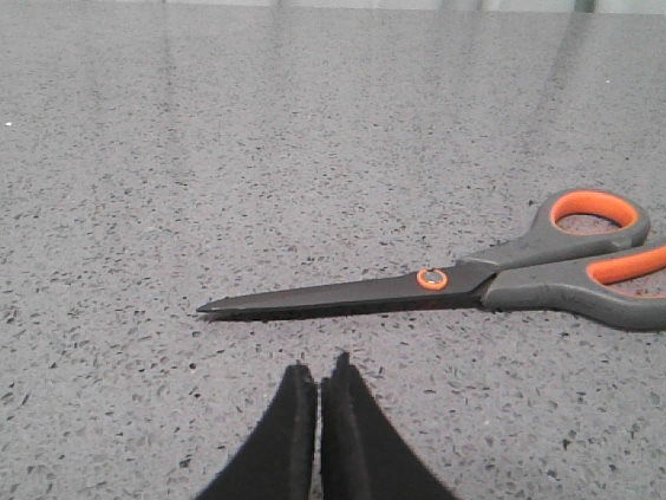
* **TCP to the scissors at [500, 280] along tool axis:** 0.09 metres
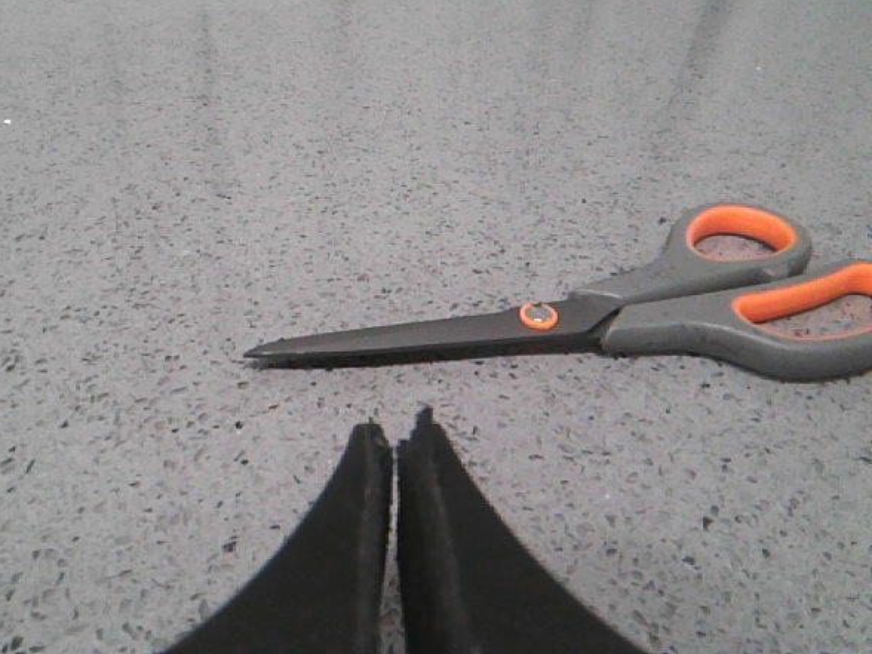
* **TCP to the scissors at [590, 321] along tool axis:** 0.09 metres
